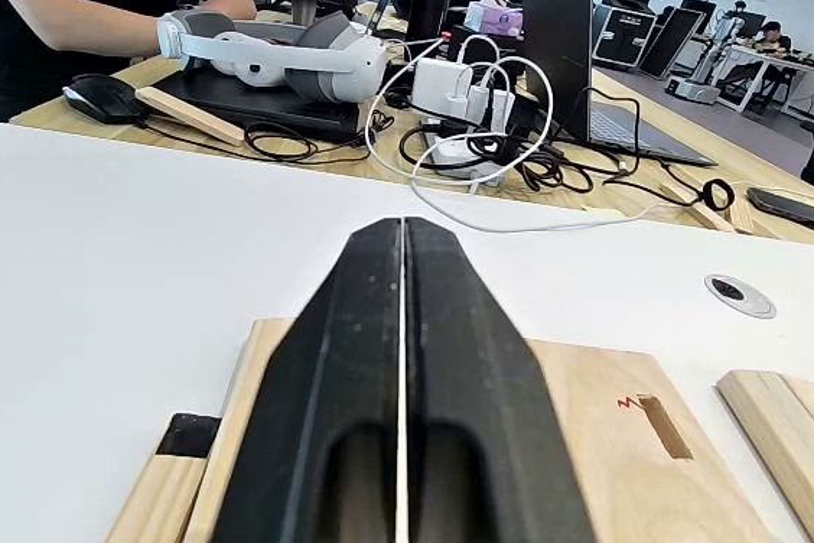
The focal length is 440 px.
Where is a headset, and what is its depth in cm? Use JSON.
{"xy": [328, 62], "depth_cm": 53.5}
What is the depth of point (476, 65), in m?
0.578
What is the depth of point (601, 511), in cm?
18.2
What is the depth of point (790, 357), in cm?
34.3
